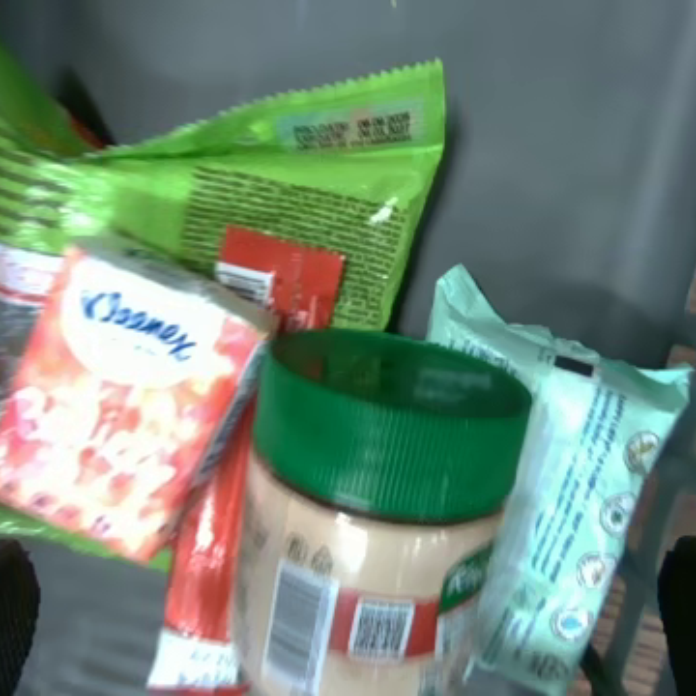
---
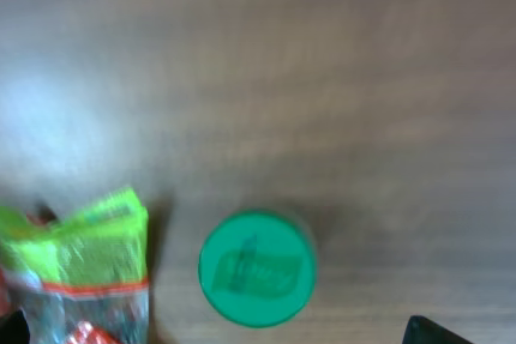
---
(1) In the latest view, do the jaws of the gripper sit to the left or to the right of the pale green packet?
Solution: Right.
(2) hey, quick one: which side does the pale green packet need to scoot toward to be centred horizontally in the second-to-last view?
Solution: Left.
